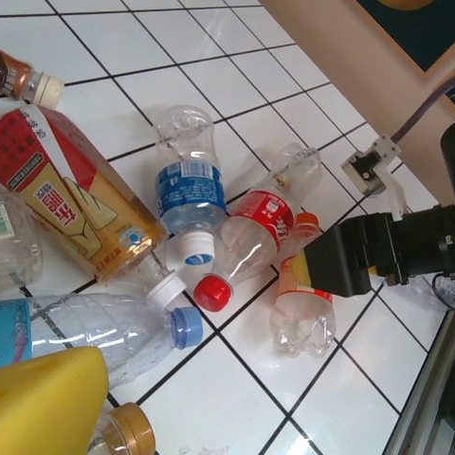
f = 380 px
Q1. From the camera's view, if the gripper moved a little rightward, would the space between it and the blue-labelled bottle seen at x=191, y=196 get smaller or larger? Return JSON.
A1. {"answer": "larger"}

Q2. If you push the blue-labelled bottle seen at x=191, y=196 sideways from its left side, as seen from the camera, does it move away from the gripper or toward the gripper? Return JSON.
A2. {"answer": "toward the gripper"}

